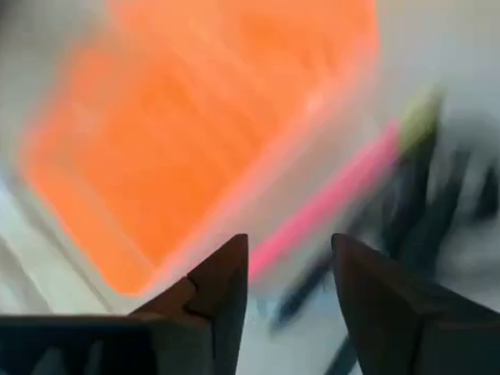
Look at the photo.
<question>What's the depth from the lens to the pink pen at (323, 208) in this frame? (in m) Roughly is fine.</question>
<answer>It's roughly 0.19 m from the lens.</answer>
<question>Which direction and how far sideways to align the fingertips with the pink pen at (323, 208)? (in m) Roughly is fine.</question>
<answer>Around 0.03 m right.</answer>
